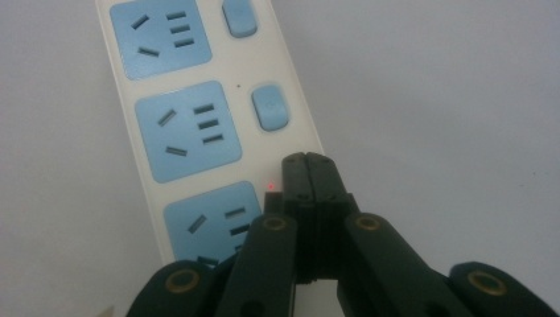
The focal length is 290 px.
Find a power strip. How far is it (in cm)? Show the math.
Pixel: (218, 119)
Edge pixels: (131, 139), (302, 93)
Span in the image = √((302 − 131)² + (139 − 93)²) = 177 px
Physical span ≈ 6.7 cm
Depth = focal length × physical span / span in the image = 290 × 6.7 / 177 = 11.0 cm
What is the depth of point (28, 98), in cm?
13.2
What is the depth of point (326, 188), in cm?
8.0
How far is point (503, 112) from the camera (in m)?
0.158
